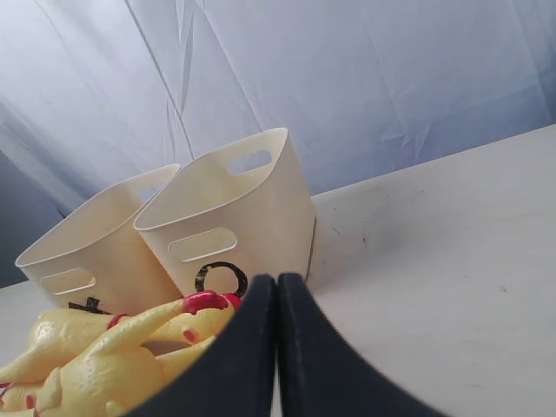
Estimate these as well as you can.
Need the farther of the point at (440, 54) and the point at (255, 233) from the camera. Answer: The point at (440, 54)
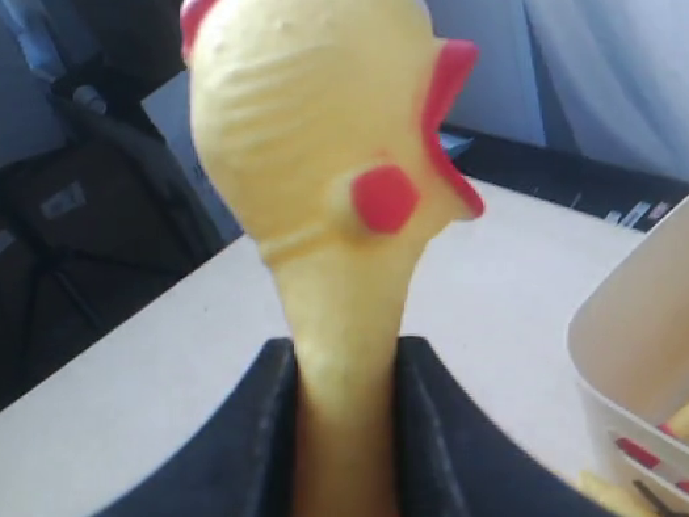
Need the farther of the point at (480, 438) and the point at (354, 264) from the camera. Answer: The point at (354, 264)
